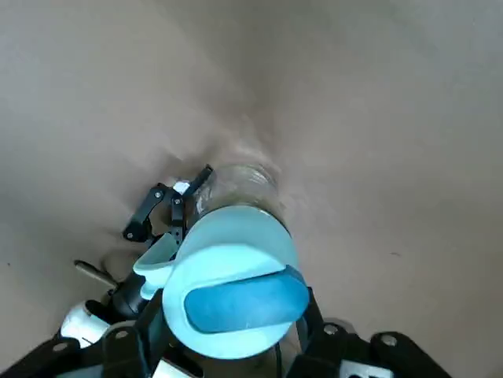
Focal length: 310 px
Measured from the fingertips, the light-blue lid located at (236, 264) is 4.4 centimetres away.
